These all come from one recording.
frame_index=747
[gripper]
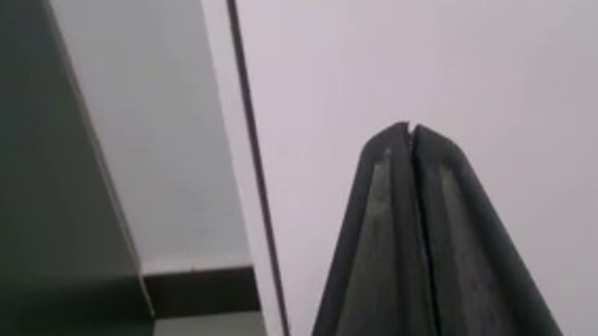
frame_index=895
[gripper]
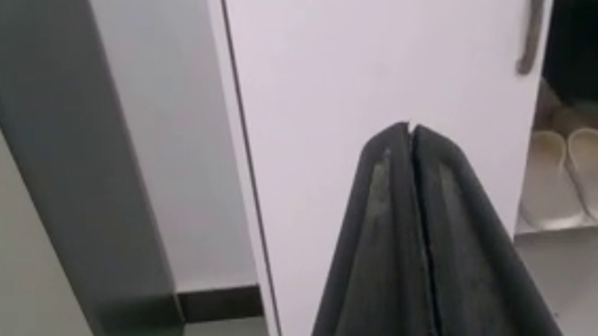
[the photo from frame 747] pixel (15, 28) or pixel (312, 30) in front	Pixel (312, 30).
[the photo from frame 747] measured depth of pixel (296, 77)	11.8 in.
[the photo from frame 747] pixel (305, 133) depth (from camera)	12.5 in.
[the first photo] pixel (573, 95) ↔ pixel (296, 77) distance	4.9 in.
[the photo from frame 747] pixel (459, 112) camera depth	12.2 in.
